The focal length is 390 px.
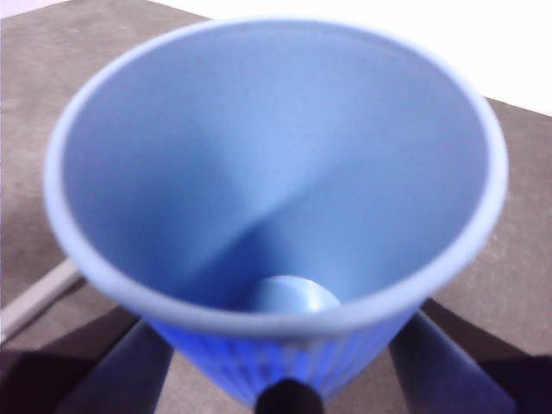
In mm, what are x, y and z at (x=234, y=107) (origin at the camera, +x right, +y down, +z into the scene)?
(-13, -27, 105)

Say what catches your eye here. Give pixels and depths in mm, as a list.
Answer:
- cup [276,173]: 121 mm
- brush handle [34,301]: 303 mm

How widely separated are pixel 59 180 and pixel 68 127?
13mm

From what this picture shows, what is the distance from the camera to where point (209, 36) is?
0.091 metres

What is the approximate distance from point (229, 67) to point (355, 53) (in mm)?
31

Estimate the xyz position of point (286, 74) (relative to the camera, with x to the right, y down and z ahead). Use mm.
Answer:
(1, -34, 101)

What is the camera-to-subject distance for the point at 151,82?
8.9cm

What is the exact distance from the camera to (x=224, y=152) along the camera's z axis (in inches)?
4.42

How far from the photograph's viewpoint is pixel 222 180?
117 mm

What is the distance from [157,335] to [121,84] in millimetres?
57

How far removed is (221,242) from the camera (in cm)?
13.0

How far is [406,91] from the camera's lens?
0.289 ft

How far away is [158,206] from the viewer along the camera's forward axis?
99mm

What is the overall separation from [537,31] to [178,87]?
637 millimetres

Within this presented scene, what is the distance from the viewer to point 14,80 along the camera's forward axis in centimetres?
54.7

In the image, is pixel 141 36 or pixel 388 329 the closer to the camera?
pixel 388 329

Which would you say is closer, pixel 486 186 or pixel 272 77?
pixel 486 186

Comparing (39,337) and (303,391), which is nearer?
(303,391)
